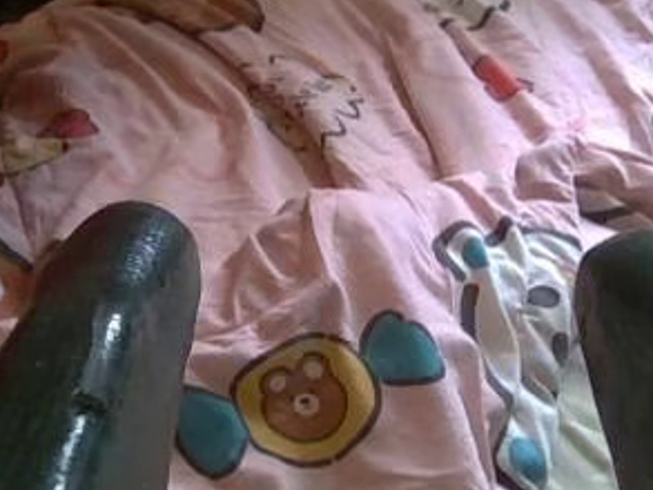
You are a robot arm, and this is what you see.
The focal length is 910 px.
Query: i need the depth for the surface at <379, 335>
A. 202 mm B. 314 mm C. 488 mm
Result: C. 488 mm
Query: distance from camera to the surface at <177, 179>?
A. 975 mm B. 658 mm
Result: B. 658 mm
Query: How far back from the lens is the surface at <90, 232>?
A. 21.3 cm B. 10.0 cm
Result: B. 10.0 cm
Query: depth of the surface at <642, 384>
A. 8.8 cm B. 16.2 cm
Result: A. 8.8 cm
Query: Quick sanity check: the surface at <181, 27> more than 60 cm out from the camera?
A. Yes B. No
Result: A. Yes
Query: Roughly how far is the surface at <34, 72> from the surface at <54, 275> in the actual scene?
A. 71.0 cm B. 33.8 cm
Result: A. 71.0 cm
